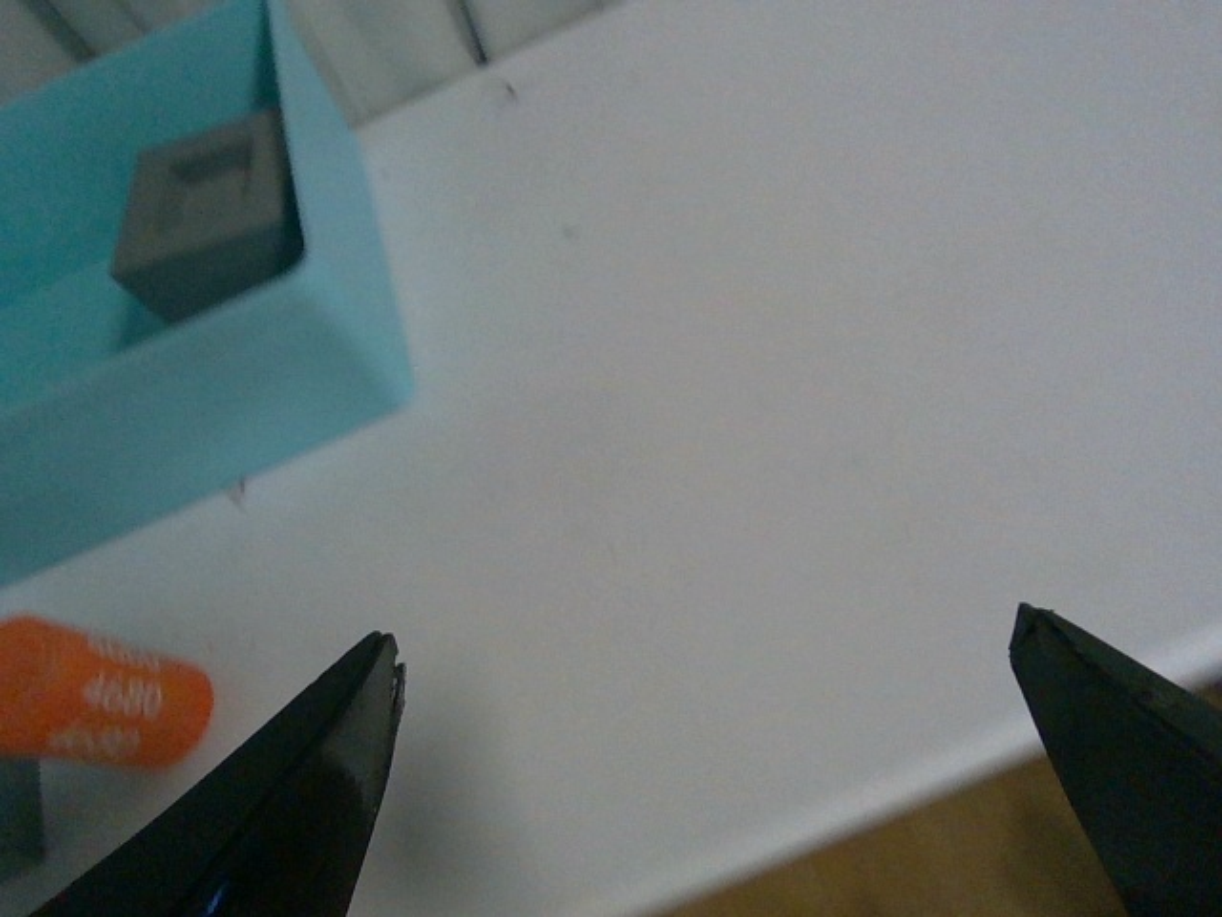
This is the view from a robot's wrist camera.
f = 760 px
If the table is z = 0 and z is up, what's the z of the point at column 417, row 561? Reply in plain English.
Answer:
Its height is 0.0 cm.
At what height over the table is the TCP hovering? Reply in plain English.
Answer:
The tips are 19.5 cm up.
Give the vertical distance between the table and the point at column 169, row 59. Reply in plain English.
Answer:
It's 9.5 cm up.
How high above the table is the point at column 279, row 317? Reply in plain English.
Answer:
Its height is 9.3 cm.
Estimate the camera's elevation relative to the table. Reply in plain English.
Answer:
It's 29.4 cm up.
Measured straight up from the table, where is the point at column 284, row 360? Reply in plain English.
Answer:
Its height is 7.0 cm.
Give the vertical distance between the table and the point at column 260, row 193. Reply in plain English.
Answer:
It's 8.6 cm up.
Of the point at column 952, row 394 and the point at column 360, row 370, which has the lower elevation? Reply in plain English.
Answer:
It's the point at column 952, row 394.
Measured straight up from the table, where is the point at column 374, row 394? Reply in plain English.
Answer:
Its height is 2.1 cm.
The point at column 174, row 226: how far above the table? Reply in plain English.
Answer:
It's 8.6 cm up.
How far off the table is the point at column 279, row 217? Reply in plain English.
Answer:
It's 8.5 cm up.
